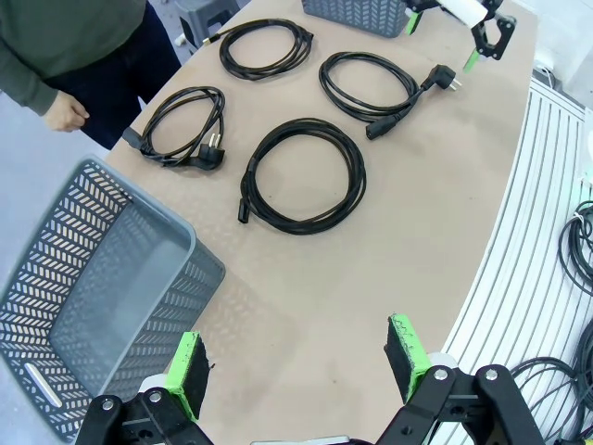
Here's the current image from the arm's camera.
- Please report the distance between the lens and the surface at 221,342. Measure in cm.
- roughly 40cm
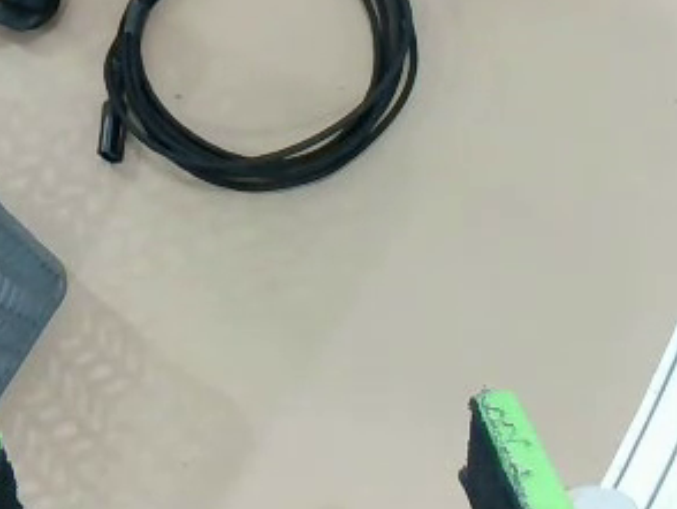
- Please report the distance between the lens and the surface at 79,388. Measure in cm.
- roughly 40cm
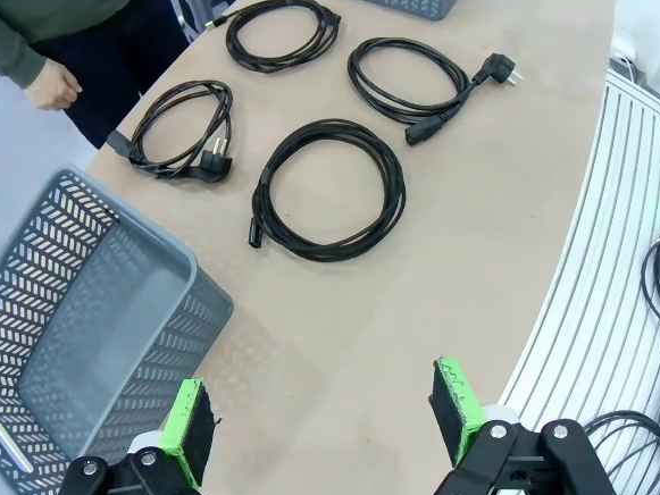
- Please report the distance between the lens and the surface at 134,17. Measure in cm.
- roughly 66cm
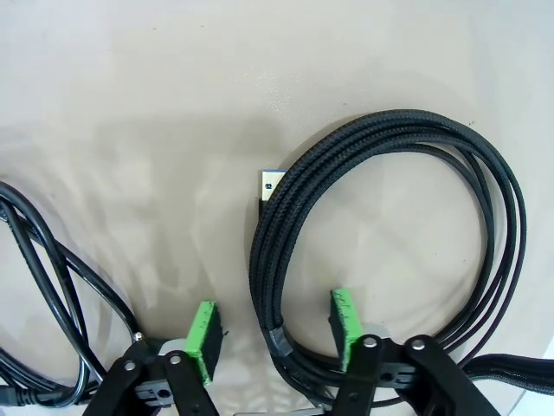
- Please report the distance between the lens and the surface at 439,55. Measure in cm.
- roughly 12cm
